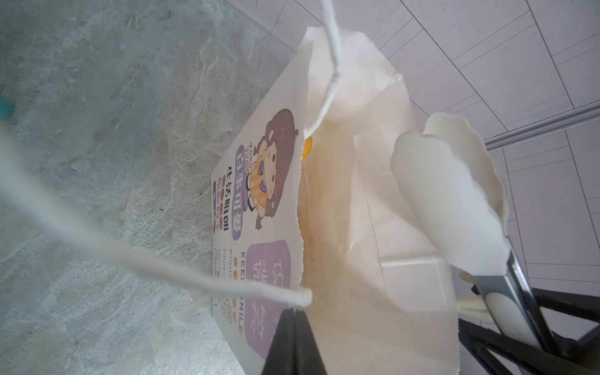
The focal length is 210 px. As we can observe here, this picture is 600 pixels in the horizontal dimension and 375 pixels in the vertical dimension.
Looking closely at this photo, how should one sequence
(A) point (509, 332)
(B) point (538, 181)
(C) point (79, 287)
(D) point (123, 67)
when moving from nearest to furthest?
(A) point (509, 332) → (C) point (79, 287) → (D) point (123, 67) → (B) point (538, 181)

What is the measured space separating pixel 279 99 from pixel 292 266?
0.101 meters

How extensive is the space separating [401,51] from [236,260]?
62.1cm

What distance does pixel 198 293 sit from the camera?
11.99 inches

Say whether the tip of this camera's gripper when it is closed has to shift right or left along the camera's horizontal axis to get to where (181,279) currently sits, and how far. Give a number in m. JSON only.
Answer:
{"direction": "left", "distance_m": 0.150}

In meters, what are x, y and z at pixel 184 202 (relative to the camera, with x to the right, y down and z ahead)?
(-0.164, 0.009, 0.318)

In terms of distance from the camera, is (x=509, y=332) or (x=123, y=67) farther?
(x=123, y=67)

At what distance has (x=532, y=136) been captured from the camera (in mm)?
694

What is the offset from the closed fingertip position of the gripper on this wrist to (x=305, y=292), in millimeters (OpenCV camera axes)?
(7, -8, 6)

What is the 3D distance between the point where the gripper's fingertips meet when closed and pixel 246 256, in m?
0.090

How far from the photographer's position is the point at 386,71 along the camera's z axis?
0.198 m

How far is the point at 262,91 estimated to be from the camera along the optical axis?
43.4 cm

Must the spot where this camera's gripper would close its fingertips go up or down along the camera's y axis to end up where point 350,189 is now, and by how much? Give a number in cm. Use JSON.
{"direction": "up", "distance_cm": 5.8}

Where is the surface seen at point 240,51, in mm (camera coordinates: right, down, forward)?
(-106, -276, 425)

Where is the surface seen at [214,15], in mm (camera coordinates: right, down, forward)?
(-151, -329, 408)

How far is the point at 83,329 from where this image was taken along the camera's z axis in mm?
238

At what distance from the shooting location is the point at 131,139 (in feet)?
0.973

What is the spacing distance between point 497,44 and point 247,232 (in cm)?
69.9

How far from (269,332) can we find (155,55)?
0.413m

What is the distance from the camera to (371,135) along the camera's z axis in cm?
24.1

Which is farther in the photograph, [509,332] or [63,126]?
[63,126]

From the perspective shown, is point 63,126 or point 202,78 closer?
point 63,126

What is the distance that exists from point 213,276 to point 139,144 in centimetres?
20.7

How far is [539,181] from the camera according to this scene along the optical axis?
26.52 inches

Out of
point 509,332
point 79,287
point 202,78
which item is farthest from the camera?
point 202,78

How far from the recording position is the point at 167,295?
0.938 feet

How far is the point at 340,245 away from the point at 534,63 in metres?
0.679
